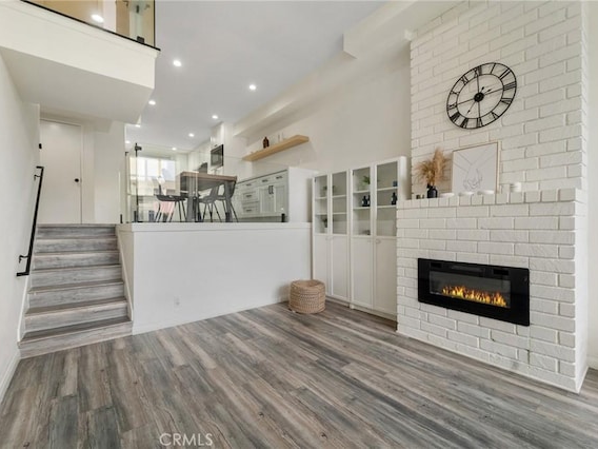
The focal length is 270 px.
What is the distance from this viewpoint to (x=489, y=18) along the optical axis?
2698 millimetres

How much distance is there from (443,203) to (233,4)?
11.1 ft

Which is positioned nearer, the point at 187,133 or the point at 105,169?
the point at 105,169

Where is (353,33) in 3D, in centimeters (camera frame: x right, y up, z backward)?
(72, 254, -365)

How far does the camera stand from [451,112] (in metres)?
2.99

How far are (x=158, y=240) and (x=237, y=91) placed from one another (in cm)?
356

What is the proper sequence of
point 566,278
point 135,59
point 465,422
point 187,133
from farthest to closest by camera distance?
point 187,133 → point 135,59 → point 566,278 → point 465,422

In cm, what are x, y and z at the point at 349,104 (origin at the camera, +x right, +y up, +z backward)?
(84, 200, -461)

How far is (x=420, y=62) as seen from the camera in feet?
10.8

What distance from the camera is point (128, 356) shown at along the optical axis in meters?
2.63

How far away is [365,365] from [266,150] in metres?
4.76

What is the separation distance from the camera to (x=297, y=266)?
4.65 m

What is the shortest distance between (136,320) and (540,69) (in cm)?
477

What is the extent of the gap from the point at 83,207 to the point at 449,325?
271 inches

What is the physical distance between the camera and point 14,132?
8.47ft

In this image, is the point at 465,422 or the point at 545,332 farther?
the point at 545,332

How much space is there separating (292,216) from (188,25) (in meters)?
3.05

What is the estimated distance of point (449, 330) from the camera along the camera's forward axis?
8.92ft

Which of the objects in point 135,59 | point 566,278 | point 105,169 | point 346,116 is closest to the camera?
point 566,278

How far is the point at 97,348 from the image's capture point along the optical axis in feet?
9.24

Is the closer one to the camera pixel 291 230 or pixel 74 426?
pixel 74 426

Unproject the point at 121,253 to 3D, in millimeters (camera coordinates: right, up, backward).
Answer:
(-2495, -409, -3874)

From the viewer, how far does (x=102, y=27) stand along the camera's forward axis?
253 cm
